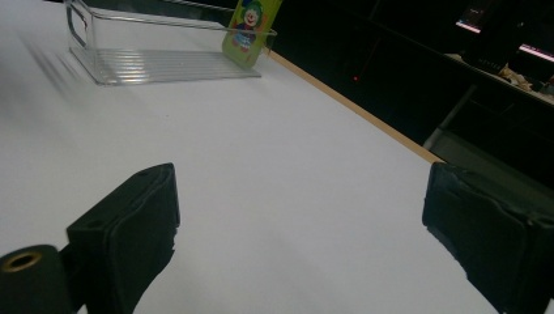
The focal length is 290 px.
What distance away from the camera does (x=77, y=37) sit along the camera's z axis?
0.304 metres

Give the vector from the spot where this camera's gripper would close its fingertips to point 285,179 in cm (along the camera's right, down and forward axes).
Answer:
(0.0, 1.6, 16.9)

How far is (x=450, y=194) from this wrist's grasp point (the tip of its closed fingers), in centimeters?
5.2

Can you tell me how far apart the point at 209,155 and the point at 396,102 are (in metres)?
1.749

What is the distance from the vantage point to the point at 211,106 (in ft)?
1.134

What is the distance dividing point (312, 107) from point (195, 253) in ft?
1.024

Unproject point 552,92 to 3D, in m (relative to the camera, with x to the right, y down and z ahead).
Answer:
(1.027, -0.240, 1.054)

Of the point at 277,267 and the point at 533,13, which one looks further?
the point at 533,13

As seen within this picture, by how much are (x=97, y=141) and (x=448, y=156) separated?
5.859ft

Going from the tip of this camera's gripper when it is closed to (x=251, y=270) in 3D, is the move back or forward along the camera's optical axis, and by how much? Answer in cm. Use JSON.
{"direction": "forward", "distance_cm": 8.0}

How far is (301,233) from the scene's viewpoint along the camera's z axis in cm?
23.3

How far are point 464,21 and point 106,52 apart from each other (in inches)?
64.48

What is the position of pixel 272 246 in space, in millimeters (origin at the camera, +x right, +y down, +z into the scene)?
(-3, 67, 213)

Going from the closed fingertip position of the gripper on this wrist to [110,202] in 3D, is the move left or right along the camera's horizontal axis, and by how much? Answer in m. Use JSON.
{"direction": "left", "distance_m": 0.049}

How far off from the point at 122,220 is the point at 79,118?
0.242 metres

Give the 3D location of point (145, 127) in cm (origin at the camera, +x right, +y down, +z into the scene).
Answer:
(-12.6, -2.8, 27.3)

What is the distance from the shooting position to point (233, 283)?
0.593 feet

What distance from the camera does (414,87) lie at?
66.43 inches

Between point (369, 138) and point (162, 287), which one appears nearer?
point (162, 287)

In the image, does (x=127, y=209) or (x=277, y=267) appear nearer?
(x=127, y=209)

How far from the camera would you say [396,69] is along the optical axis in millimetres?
1777

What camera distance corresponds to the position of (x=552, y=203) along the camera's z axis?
1362 millimetres

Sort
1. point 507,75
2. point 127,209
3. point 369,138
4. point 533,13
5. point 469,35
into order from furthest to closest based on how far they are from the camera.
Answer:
point 469,35
point 507,75
point 533,13
point 369,138
point 127,209

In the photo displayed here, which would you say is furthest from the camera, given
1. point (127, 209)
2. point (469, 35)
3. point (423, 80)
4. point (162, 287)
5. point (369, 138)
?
point (423, 80)

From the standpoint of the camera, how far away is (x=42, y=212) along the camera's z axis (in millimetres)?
175

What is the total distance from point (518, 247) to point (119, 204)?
89 mm

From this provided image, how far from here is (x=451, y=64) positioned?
101.3cm
